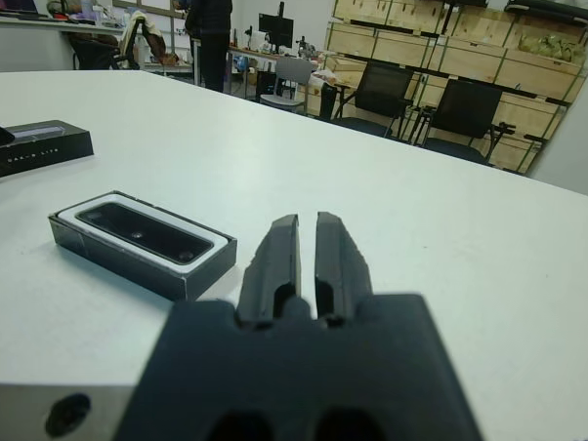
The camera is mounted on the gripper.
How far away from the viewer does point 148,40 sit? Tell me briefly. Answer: From the lens, point 148,40 is about 2.564 meters away.
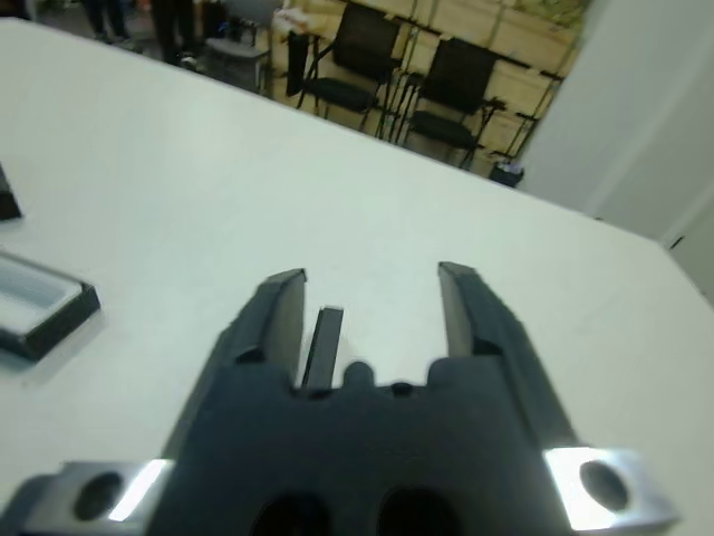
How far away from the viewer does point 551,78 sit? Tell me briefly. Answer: From the lens, point 551,78 is about 2.480 meters away.
